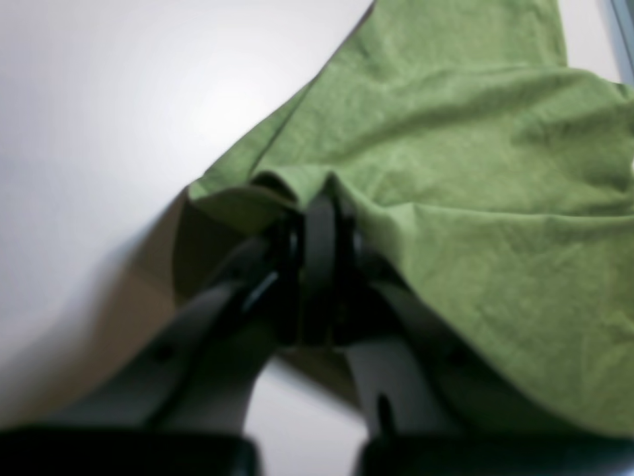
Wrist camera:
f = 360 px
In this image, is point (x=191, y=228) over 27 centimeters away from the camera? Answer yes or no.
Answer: No.
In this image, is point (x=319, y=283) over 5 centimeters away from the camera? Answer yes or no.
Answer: Yes.
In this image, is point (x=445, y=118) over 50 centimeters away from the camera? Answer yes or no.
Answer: No.
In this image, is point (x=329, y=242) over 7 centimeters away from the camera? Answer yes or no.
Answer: Yes.
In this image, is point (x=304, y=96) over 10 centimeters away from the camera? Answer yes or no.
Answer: Yes.
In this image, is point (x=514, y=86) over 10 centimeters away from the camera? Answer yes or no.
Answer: Yes.
